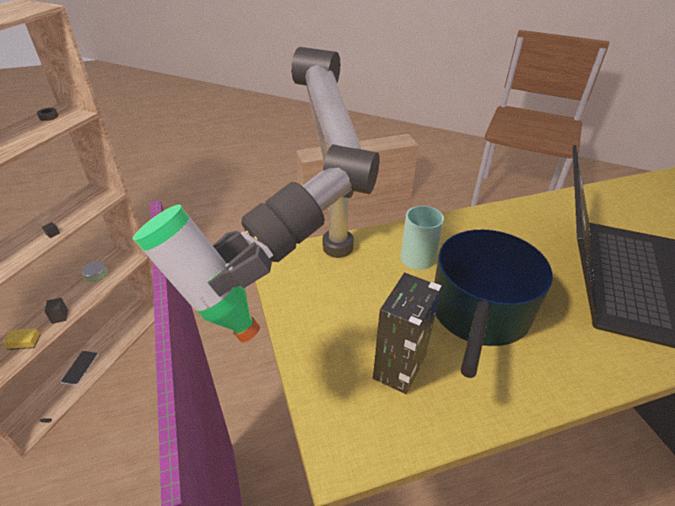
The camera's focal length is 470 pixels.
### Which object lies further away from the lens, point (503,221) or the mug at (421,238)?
point (503,221)

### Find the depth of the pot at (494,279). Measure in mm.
972 mm

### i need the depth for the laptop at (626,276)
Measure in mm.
971 mm

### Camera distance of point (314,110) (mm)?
741 mm

